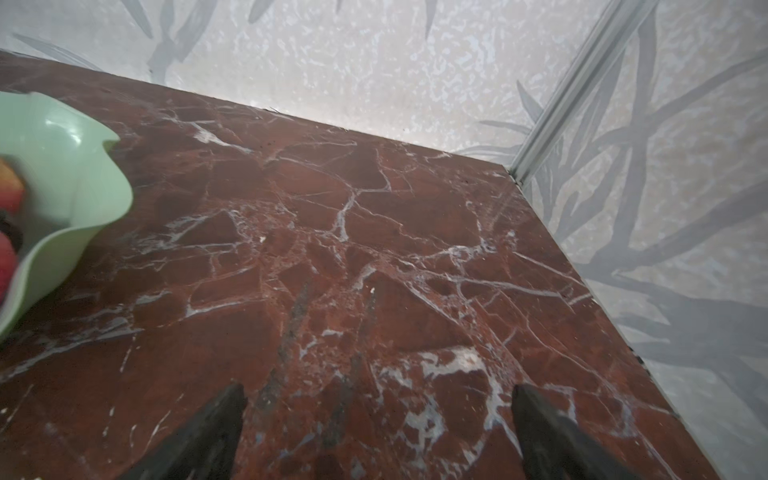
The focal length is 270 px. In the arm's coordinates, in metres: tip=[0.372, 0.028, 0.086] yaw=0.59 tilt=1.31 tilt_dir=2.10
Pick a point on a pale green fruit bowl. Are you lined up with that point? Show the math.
Pale green fruit bowl: pixel (54, 142)
Going straight down, the gripper lands at: (338, 454)
Gap right in the picture ≈ -0.208 m
Gap up in the picture ≈ 0.137 m
Picture right, in the arm's axes = (cos(yaw), sin(yaw)) = (cos(0.59), sin(0.59)) = (0.831, 0.556)
Picture up, in the arm's axes = (-sin(yaw), cos(yaw)) = (-0.556, 0.831)
Move = gap right * picture right + gap up * picture up = -0.208 * (0.831, 0.556) + 0.137 * (-0.556, 0.831) = (-0.249, -0.002) m
Target = tip + move = (0.372, 0.028) + (-0.249, -0.002) = (0.123, 0.026) m
Distance to move = sqrt((-0.249)^2 + (-0.002)^2) = 0.249 m
Lined up (within 0.02 m)? 0.249 >= 0.02, so no
